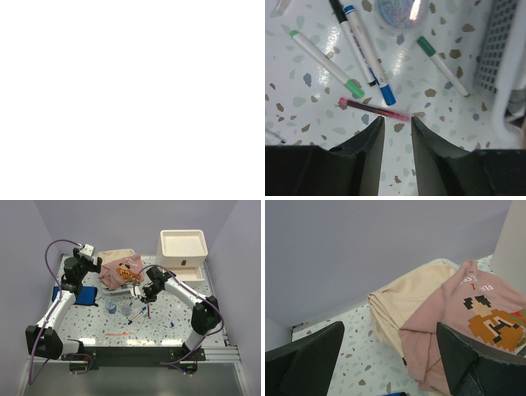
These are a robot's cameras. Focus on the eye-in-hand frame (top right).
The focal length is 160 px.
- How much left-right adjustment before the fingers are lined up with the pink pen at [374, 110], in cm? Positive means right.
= -3.6
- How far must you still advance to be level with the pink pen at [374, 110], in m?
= 0.065
